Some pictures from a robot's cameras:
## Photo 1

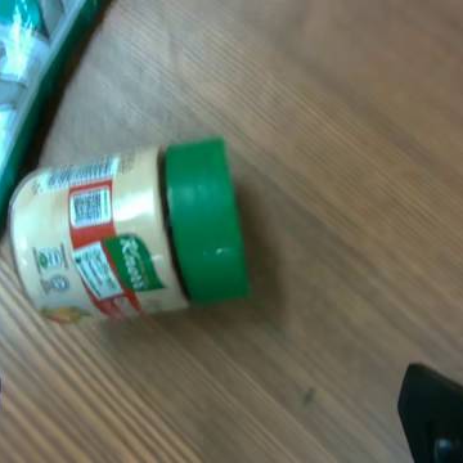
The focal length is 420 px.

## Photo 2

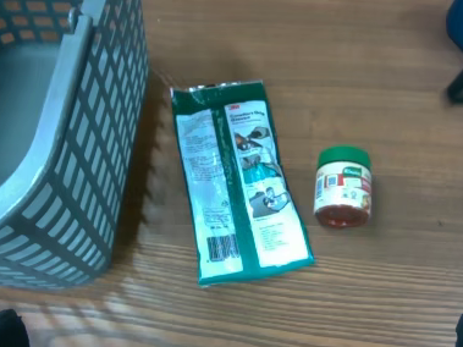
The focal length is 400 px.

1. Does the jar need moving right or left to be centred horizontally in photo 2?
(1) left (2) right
1
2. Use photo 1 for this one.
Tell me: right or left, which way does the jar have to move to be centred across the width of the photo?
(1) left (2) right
2
